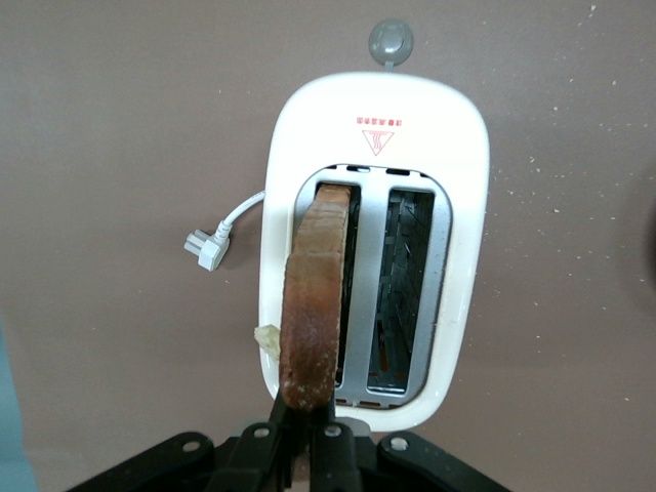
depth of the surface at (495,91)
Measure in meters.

The depth is 0.35 meters.

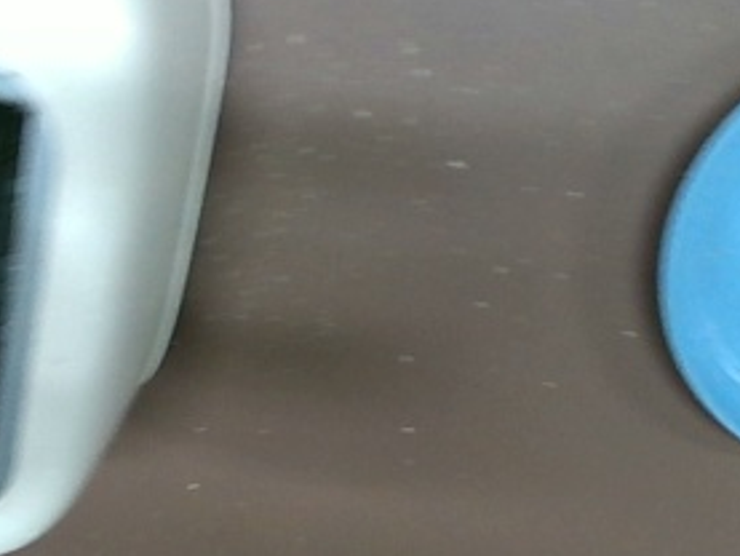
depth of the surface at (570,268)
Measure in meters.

The depth is 0.47 meters.

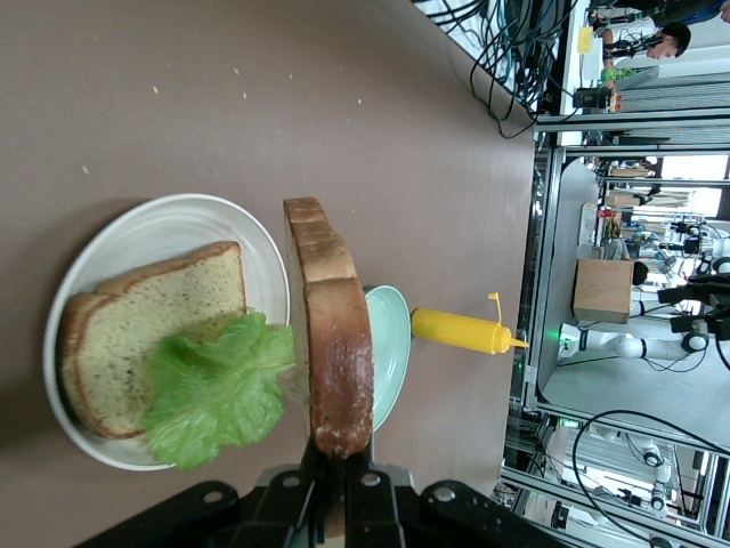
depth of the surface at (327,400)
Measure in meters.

The depth is 0.13 meters.

